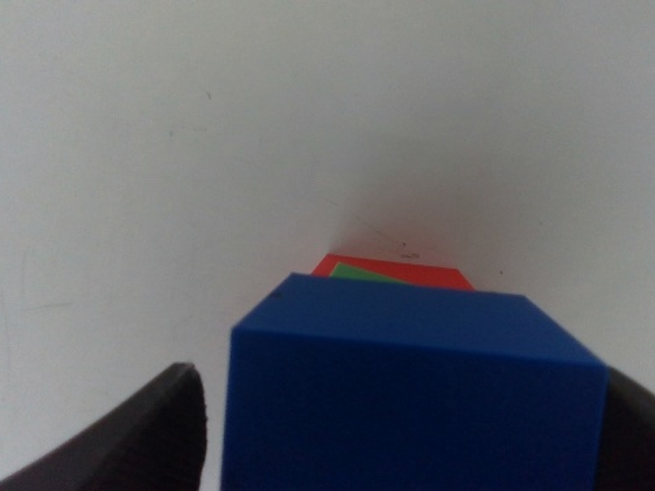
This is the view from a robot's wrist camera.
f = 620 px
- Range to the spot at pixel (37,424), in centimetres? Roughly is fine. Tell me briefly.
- The spot at pixel (37,424) sits 23 cm from the camera.
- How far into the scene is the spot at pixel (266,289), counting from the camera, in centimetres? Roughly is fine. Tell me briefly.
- The spot at pixel (266,289) sits 22 cm from the camera.
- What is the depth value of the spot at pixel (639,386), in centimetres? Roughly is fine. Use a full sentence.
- From the viewpoint of this photo, the spot at pixel (639,386) is 10 cm away.
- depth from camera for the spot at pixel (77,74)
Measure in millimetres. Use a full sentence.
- From where the picture was taken, the spot at pixel (77,74) is about 218 mm away.
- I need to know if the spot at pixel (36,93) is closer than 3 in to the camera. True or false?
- false
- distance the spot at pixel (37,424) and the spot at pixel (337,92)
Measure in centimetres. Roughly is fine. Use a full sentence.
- The real-world distance between the spot at pixel (37,424) and the spot at pixel (337,92) is approximately 16 cm.
